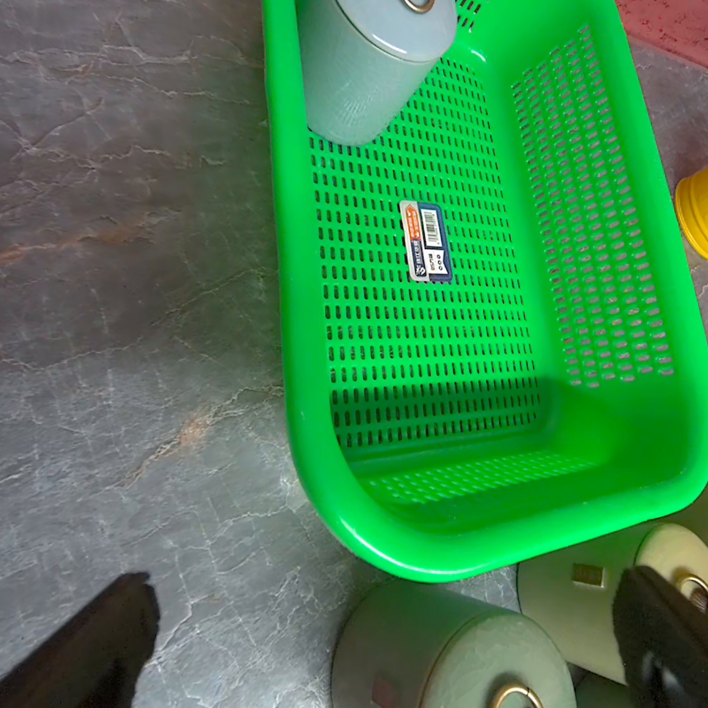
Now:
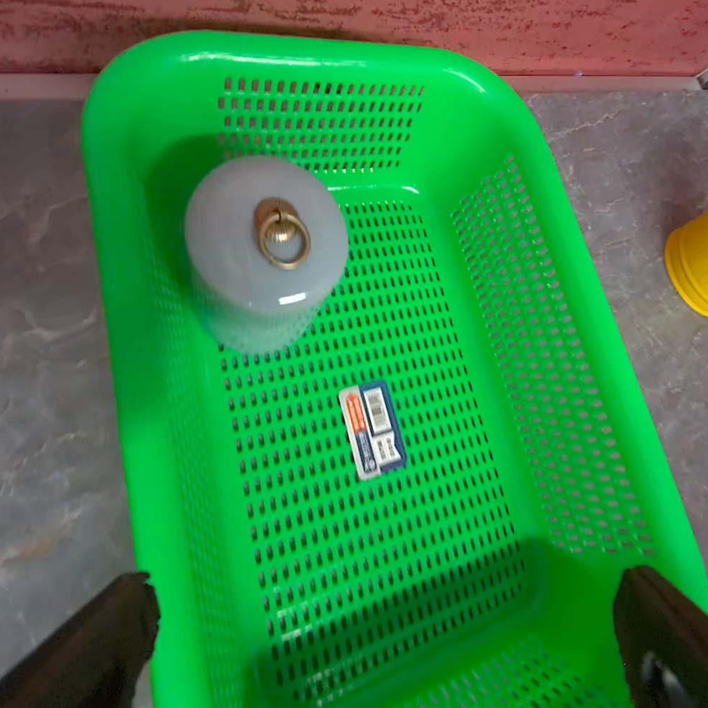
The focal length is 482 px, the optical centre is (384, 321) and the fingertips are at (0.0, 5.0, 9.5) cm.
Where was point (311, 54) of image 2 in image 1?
out of view
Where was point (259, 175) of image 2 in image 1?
out of view
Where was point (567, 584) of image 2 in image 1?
[579, 415]
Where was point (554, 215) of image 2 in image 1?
[621, 77]
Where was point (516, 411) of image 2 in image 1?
[550, 264]
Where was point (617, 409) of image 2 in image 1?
[659, 259]
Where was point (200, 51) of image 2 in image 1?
out of view
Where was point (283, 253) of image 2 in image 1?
out of view
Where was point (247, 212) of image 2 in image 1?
out of view
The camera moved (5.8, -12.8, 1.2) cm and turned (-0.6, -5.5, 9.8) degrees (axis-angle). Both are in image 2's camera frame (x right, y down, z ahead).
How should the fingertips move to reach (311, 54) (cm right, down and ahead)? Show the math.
In image 1: out of view, so can't triangulate
Estimated depth ≈ 27.5 cm
Right of the camera ≈ -4.1 cm
Down from the camera ≈ -14.3 cm
From the fingertips = (right, down, depth) − fingertips = (-4.1, -14.3, 27.5) − (0.0, 5.0, 9.5) = (-4.1, -19.3, 18.0) cm
If I closed now, would that point be between the fingertips? no
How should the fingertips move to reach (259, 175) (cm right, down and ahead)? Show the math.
In image 1: out of view, so can't triangulate
Estimated depth ≈ 23.8 cm
Right of the camera ≈ -6.2 cm
Down from the camera ≈ -6.8 cm
From the fingertips = (right, down, depth) − fingertips = (-6.2, -6.8, 23.8) − (0.0, 5.0, 9.5) = (-6.2, -11.8, 14.3) cm
If I closed now, would that point be between the fingertips? no
